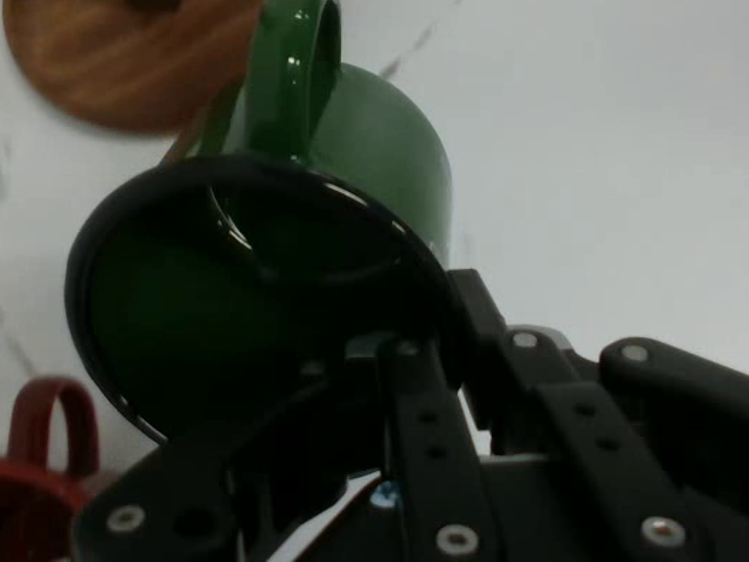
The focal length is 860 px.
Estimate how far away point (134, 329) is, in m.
0.209
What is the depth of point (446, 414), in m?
0.123
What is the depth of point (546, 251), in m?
0.359
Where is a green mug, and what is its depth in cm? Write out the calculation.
Pixel: (287, 235)
Endpoints: (84, 359), (420, 113)
Size in the image = √((420 - 84)² + (359 - 113)²) = 416 px
True size ≈ 10.1 cm
Depth = focal length · true size / size in the image = 860 · 10.1 / 416 = 20.9 cm
